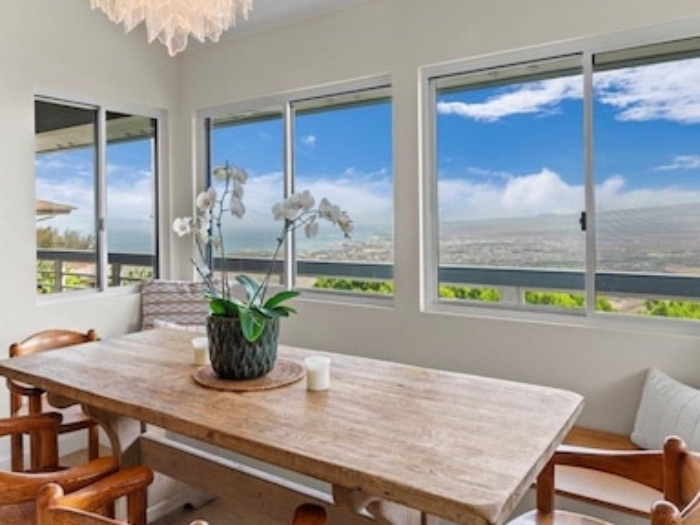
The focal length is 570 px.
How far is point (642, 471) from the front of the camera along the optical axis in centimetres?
152

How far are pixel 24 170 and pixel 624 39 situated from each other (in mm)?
3148

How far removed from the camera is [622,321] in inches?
102

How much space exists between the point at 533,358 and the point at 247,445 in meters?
1.75

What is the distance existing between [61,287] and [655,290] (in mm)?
3278

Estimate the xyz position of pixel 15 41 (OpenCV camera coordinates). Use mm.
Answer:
(-1865, -1235, 3022)

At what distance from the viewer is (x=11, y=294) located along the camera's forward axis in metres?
3.11

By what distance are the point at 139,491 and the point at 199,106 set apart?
3036 millimetres

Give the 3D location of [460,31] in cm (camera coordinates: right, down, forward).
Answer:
(56, -118, 284)

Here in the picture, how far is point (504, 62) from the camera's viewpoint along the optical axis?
282cm

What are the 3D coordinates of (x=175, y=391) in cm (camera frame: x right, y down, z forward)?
(-54, 39, 179)

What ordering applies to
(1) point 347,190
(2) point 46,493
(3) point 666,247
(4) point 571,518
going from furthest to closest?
(1) point 347,190
(3) point 666,247
(4) point 571,518
(2) point 46,493

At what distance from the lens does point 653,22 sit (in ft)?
7.82

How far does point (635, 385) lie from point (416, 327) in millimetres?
1056

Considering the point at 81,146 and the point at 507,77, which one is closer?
the point at 507,77

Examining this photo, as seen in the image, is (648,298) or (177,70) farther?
(177,70)

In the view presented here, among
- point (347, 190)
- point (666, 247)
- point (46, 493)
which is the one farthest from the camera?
point (347, 190)

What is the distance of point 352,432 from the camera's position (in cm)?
144

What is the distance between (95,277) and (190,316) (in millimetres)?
663

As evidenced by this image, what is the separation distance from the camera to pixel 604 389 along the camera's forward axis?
2.60 m

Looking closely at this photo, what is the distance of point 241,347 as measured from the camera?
72.4 inches

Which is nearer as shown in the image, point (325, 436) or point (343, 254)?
point (325, 436)

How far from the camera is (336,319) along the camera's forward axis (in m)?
3.43
